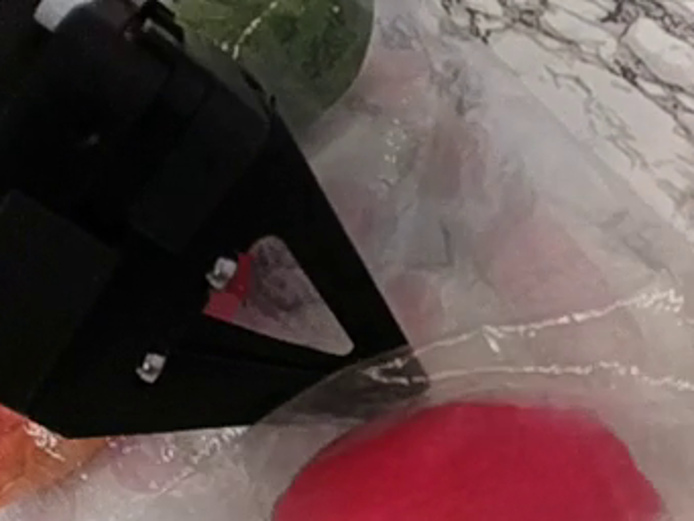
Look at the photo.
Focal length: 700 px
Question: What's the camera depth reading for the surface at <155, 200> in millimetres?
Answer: Depth: 81 mm.

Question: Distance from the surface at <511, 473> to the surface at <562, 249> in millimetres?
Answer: Roughly 99 mm.

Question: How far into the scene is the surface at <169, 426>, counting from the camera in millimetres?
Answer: About 125 mm from the camera.

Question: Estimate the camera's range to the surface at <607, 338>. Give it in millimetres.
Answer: 176 mm from the camera.

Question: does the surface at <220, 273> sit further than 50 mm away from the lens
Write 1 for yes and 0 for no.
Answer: 1

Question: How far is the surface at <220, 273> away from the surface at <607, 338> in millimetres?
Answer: Looks like 112 mm.

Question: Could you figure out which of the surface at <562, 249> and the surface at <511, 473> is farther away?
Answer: The more distant is the surface at <562, 249>.

